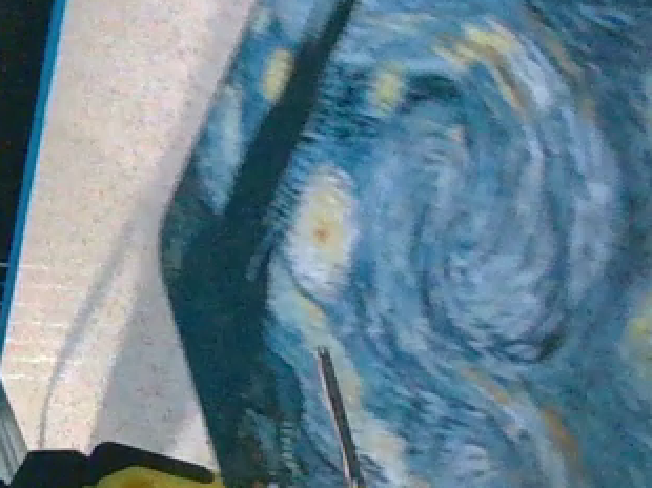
Of the surface at x=87, y=116 and the box lid at x=608, y=247, the one with the larger depth is the surface at x=87, y=116.
Relative to the camera, the surface at x=133, y=156 sits at a depth of nineteen inches.
Measured point to point, the surface at x=87, y=116 and the surface at x=587, y=348 are twenty inches apart.
The surface at x=592, y=285 appears at a camera distance of four inches.
From the camera's viewpoint, the farther of the surface at x=625, y=257 and the surface at x=184, y=74 is the surface at x=184, y=74.
